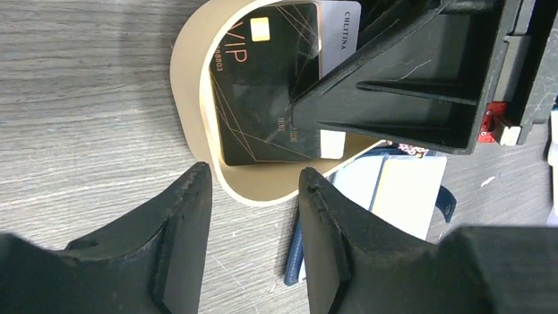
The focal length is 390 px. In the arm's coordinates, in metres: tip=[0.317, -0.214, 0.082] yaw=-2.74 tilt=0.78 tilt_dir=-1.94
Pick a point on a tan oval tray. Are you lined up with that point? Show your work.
Tan oval tray: at (261, 185)
Going straight down, the gripper lands at: (201, 136)
Offset right in the picture ~ 0.027 m
Offset up in the picture ~ -0.030 m
Picture right, in the arm's axes = (cos(yaw), sin(yaw)) = (cos(-2.74), sin(-2.74)) = (-0.920, -0.391)
Picture up, in the arm's axes = (-sin(yaw), cos(yaw)) = (0.391, -0.920)
Move = offset right * picture right + offset up * picture up = 0.027 * (-0.920, -0.391) + (-0.030) * (0.391, -0.920) = (-0.037, 0.017) m
Target = tip + move = (0.317, -0.214) + (-0.037, 0.017) = (0.280, -0.197) m
Length of the move = sqrt((-0.037)**2 + 0.017**2) = 0.041 m
Lined up (within 0.02 m)? 0.041 >= 0.02, so no
